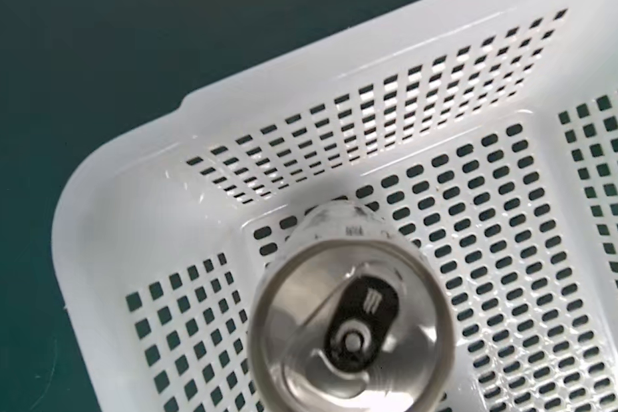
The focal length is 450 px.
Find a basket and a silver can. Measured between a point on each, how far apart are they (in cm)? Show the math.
Basket: at (545, 118), depth ≈ 25.3 cm
Silver can: at (350, 340), depth ≈ 11.8 cm
Difference in the image plane ≈ 13.2 cm
Depth difference = 25.3 − 11.8 = 13.5 cm
Straight-line distance = √(difference in the image plane² + depth difference²) = √(13.2² + 13.5²) = 18.9 cm
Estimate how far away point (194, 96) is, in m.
0.159
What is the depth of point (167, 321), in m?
0.197
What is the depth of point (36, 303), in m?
0.257
